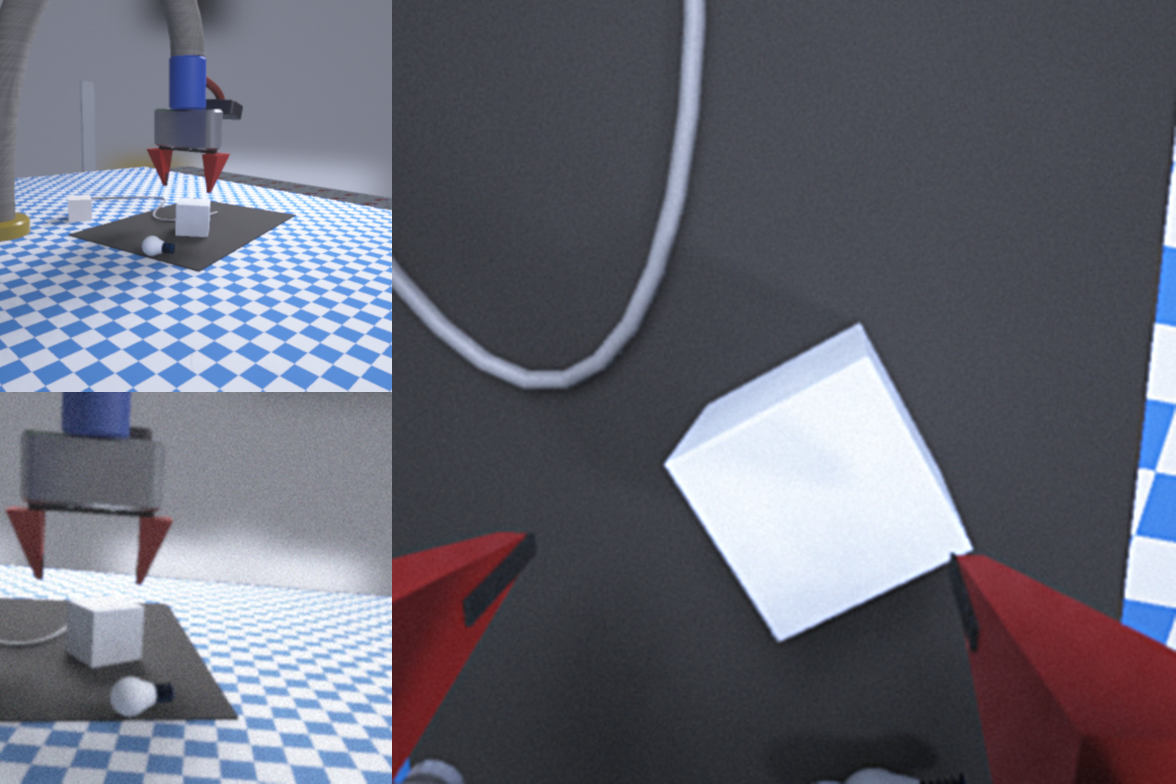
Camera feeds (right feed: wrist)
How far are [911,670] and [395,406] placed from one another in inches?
6.86

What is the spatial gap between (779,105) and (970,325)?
0.08 meters

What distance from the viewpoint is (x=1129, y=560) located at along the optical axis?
187mm

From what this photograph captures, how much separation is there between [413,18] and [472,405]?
0.10 metres

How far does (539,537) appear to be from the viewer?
0.20 meters

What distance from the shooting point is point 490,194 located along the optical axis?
17.6cm

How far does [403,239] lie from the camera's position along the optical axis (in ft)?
0.59

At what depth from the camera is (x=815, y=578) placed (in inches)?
5.58

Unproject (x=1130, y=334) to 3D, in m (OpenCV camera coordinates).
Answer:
(0.095, -0.016, 0.170)

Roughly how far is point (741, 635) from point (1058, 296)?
0.14 metres

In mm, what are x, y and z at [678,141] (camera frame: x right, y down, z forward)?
(-26, -63, 163)

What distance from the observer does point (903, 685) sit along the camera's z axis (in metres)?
0.20

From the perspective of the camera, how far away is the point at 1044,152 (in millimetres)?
161

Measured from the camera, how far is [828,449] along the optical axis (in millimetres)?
134

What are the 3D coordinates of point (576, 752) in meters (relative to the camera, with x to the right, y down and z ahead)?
(-0.068, 0.119, 0.219)

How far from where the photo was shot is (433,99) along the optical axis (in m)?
0.17
